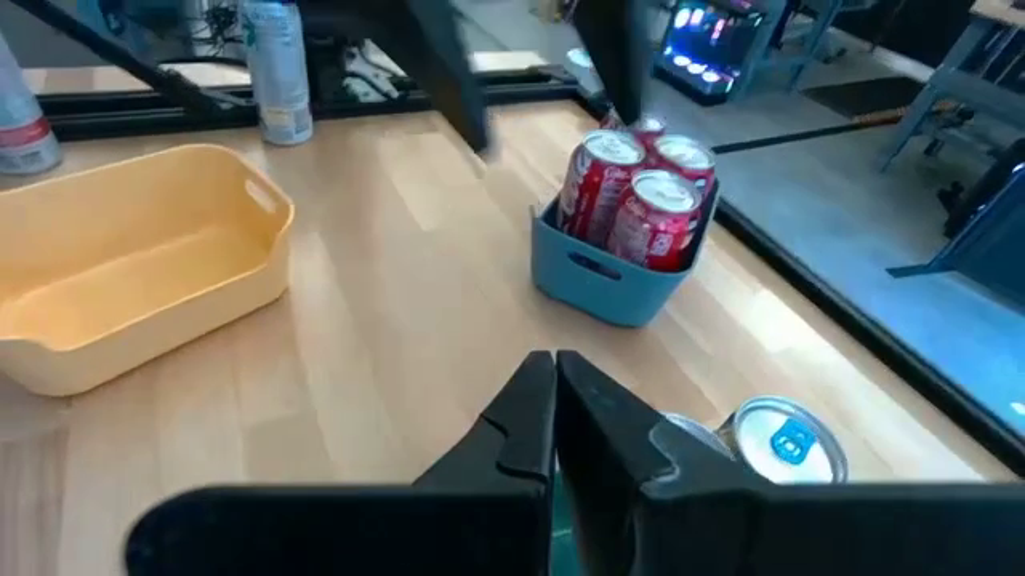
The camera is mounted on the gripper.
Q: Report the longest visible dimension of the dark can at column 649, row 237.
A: The actual length of the dark can at column 649, row 237 is close to 8.0 cm.
